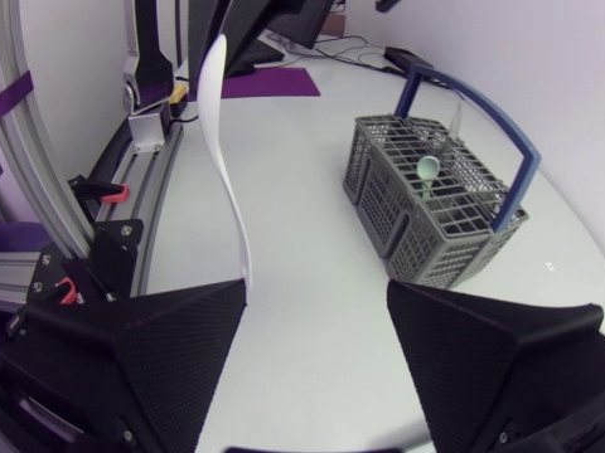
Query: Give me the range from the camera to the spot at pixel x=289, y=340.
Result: About 279 mm.
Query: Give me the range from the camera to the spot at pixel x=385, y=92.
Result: About 763 mm.
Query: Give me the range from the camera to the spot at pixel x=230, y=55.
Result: About 90 mm.
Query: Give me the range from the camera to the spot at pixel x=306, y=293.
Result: About 317 mm.
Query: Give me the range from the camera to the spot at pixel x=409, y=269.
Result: About 289 mm.
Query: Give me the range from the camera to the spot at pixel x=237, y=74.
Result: About 746 mm.
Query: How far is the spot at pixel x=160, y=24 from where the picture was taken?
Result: About 1998 mm.
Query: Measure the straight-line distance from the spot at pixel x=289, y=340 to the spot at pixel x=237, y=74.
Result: About 753 mm.
